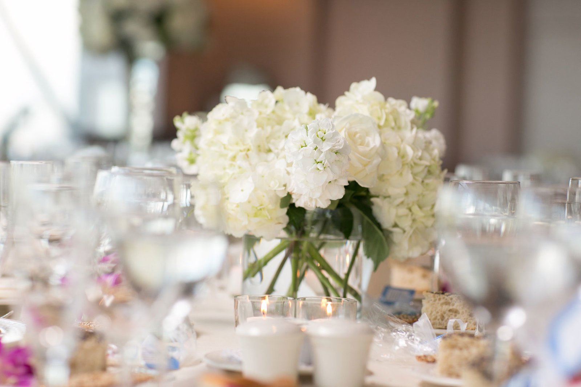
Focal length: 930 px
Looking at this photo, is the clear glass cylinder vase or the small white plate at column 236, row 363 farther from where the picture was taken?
the clear glass cylinder vase
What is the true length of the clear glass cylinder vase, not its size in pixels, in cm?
15.2 centimetres
